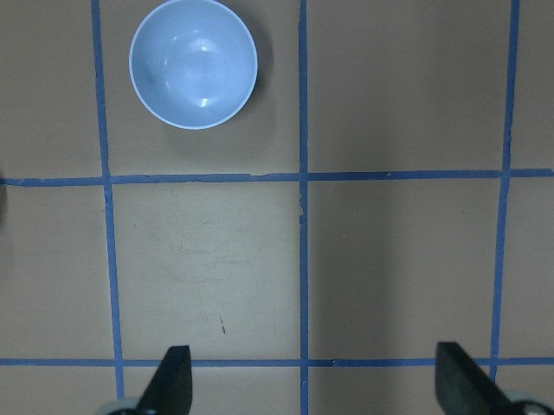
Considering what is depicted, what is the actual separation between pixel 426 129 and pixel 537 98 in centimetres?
13.3

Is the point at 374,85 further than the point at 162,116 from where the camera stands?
Yes

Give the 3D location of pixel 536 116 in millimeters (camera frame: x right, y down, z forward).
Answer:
(302, -110, 471)

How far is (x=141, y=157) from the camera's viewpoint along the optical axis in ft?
1.610

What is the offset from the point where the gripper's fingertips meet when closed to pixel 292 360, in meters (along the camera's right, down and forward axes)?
(0.004, 0.137, 0.357)

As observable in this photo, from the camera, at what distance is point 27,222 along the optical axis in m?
0.504

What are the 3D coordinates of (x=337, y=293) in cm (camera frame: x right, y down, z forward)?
(7.3, 10.6, 50.4)

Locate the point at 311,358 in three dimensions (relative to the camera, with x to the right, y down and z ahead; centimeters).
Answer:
(4.1, 19.2, 51.5)

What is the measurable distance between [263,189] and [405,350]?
273 mm

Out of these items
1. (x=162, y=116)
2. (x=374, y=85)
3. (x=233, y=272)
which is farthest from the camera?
(x=233, y=272)

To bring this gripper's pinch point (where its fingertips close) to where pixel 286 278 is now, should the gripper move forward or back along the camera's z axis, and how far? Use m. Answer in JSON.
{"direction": "forward", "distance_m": 0.344}

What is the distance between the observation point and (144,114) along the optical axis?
1.588 ft

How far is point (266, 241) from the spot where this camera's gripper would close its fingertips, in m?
0.341

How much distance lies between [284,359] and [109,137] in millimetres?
354

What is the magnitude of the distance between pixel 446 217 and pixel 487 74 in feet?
0.568

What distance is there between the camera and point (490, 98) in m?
0.470

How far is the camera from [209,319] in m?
0.514

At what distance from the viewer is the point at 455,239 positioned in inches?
19.35

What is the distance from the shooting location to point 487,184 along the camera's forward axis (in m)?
0.482

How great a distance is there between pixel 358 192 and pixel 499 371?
0.294m

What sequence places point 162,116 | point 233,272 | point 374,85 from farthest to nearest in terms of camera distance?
point 233,272 → point 374,85 → point 162,116

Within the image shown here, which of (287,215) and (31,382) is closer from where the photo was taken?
(287,215)

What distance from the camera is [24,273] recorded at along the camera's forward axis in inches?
20.17

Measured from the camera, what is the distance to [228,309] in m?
0.511

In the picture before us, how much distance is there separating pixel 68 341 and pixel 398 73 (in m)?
0.534

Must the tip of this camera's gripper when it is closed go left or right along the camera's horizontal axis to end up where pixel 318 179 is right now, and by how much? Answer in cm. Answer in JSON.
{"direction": "right", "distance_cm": 3.5}
